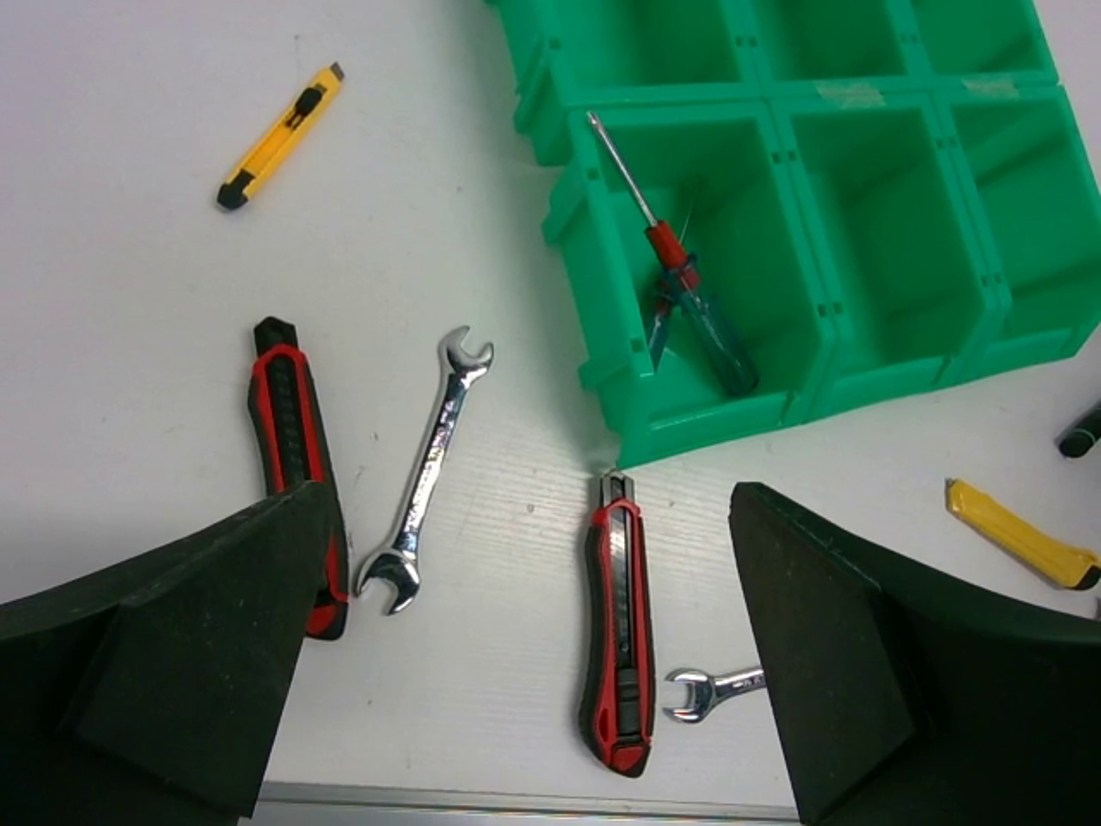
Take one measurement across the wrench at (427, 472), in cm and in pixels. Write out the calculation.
True span ≈ 12.7 cm
Edges: (389, 581), (469, 354)
Span in the image = √((469 − 389)² + (581 − 354)²) = 241 px
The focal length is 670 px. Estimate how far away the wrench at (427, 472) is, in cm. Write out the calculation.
Distance = focal length × true span ÷ span in the image = 670 × 12.7 ÷ 241 = 35.3 cm
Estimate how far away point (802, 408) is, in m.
0.39
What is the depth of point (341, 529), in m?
0.33
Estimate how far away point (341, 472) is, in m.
0.34
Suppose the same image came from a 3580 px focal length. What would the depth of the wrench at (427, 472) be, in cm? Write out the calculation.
Distance = focal length × true span ÷ span in the image = 3580 × 12.7 ÷ 241 = 188.7 cm
